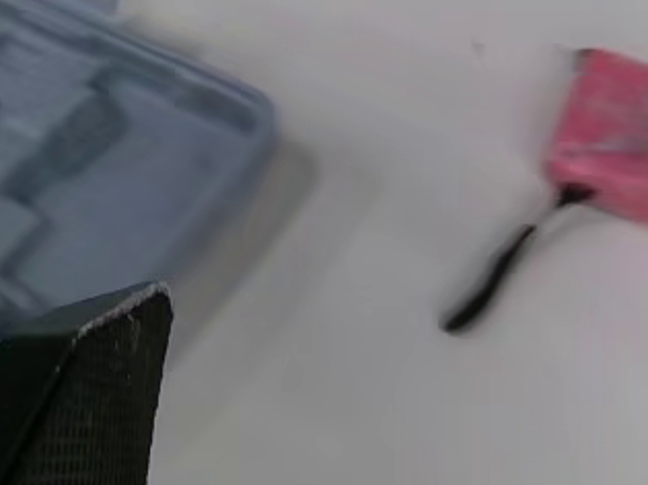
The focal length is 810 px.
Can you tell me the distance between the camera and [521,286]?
0.241m

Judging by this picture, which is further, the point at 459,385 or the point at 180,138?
the point at 180,138

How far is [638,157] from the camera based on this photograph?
24.8 cm

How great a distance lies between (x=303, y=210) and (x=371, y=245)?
0.083 ft

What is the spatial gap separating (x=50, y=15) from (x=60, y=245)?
3.85 inches

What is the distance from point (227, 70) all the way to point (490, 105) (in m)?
0.097

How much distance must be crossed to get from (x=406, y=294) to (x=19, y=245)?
12.0 centimetres

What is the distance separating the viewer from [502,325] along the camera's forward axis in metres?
0.234

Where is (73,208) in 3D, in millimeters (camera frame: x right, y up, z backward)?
(-80, 11, -262)

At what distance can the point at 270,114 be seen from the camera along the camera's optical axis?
0.852 ft

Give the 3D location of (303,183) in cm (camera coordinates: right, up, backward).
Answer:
(-0.7, 1.9, -26.5)

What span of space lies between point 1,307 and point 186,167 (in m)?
0.071

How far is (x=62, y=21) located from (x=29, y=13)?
18mm

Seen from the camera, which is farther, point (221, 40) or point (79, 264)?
point (221, 40)

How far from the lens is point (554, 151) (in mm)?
255

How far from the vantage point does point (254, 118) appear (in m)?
0.263

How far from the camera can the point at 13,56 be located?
299 millimetres

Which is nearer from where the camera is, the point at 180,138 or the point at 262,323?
the point at 262,323

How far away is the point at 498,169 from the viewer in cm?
26.6

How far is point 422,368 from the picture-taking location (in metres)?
0.228

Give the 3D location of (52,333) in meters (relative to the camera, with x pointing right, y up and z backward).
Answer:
(-0.025, -0.009, -0.077)
